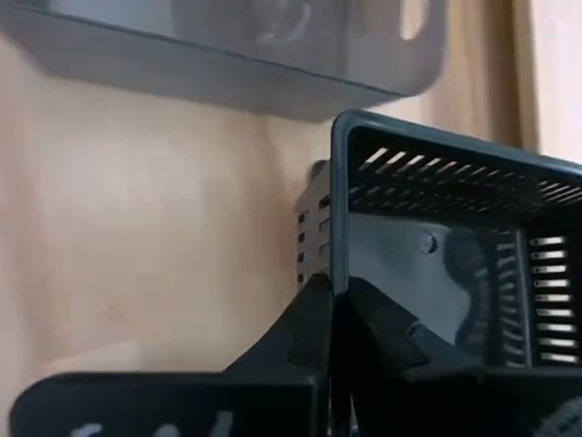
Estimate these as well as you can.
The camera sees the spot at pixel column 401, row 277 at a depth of 6.8 in.
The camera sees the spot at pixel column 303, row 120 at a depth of 9.4 in.
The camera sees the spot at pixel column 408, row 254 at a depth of 6.9 in.
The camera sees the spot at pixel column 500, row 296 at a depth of 7.4 in.
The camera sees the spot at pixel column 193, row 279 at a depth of 8.5 in.
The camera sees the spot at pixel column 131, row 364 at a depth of 8.0 in.
